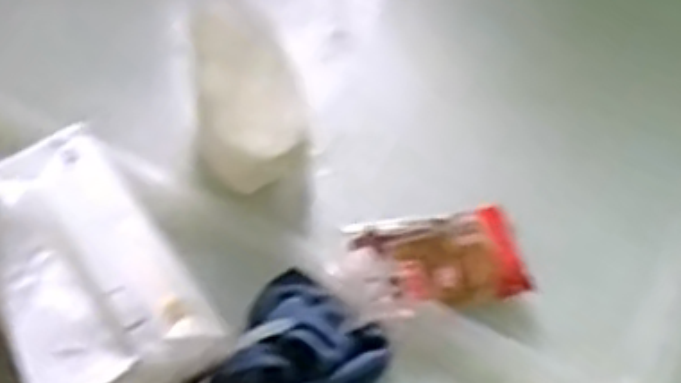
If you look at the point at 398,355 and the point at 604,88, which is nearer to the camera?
the point at 398,355

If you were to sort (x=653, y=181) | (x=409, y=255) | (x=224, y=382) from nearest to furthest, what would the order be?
1. (x=224, y=382)
2. (x=409, y=255)
3. (x=653, y=181)

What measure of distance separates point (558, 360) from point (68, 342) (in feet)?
0.927

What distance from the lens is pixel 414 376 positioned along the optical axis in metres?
0.627

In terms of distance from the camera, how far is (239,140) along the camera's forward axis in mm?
615

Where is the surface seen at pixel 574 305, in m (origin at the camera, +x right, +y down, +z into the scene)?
(0.139, 0.067, 0.663)

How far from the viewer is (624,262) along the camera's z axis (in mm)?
679

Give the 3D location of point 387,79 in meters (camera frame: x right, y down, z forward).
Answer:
(0.032, -0.075, 0.728)

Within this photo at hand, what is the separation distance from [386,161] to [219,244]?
122mm

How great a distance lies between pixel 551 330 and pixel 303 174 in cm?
17.2

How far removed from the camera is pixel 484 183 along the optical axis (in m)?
0.708

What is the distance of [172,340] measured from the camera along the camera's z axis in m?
0.533

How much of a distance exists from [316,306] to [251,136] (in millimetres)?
102

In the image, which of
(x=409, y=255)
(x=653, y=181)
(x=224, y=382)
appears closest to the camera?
(x=224, y=382)

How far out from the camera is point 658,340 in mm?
636

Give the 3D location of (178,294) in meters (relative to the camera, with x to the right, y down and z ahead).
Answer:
(-0.083, 0.053, 0.551)

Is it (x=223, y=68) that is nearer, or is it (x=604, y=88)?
(x=223, y=68)

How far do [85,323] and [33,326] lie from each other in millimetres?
26

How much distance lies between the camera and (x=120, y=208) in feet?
1.857

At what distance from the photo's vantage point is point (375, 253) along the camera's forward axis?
0.625 metres

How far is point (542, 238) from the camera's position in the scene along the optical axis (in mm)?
691

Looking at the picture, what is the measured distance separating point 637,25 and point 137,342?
43.6cm
